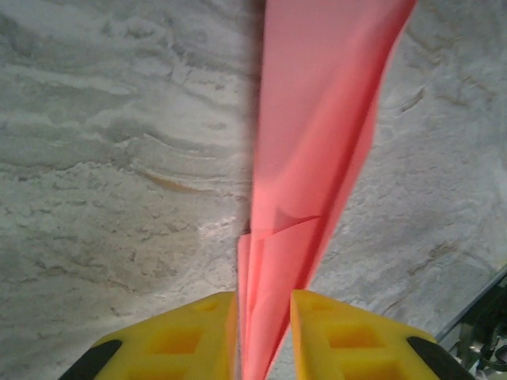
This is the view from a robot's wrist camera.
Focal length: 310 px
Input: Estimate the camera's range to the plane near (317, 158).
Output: 133 millimeters
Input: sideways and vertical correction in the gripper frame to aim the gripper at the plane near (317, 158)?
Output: Right by 24 millimeters / up by 27 millimeters
